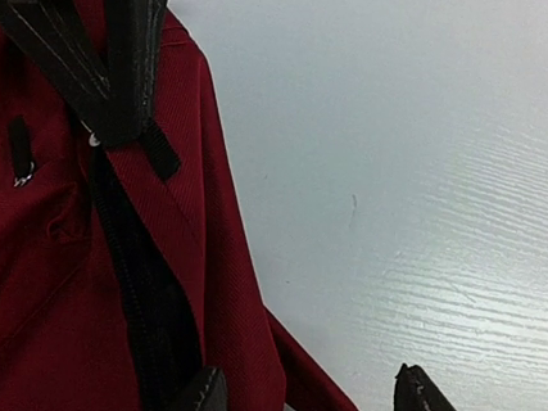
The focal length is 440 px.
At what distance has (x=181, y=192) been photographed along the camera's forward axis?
5.81 inches

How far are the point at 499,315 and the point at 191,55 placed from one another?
183 mm

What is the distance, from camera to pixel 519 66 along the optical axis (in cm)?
21.2

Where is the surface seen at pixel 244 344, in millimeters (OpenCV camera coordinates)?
(-12, 53, 161)

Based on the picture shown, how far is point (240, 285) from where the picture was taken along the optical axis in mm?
165

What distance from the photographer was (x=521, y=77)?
0.691 ft

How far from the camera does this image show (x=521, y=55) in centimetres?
21.3

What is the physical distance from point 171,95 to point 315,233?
95mm

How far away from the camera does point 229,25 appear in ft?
0.805

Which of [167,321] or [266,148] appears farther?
[266,148]

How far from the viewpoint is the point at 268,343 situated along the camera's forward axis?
16.5 centimetres

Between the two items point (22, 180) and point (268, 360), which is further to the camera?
point (22, 180)

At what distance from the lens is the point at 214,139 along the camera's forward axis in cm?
17.3

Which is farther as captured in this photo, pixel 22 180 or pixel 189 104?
pixel 22 180

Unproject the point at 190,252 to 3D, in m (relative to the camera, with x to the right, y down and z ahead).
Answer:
(-0.029, 0.016, 0.149)

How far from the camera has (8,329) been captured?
0.191 metres

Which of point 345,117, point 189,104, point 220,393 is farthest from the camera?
point 345,117

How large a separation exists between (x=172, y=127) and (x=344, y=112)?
0.333 ft

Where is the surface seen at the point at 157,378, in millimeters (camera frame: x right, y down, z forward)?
(-48, 70, 163)

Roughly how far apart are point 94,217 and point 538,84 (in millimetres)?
245

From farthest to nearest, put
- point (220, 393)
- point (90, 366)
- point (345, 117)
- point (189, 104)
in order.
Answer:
1. point (345, 117)
2. point (90, 366)
3. point (189, 104)
4. point (220, 393)

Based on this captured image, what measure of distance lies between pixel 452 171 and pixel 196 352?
5.79 inches

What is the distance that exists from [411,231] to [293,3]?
0.150m
